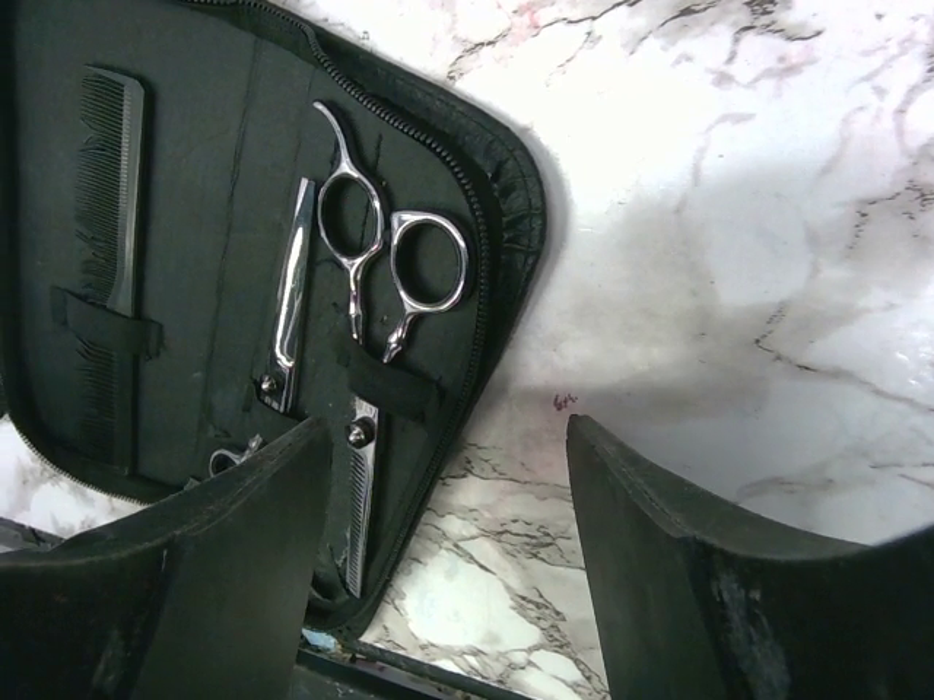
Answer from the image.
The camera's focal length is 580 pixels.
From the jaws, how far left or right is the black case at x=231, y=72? Left: 65 millimetres.
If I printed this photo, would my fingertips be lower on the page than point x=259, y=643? No.
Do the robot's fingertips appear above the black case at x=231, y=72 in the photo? No.
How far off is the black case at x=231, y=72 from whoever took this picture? Around 169 millimetres.
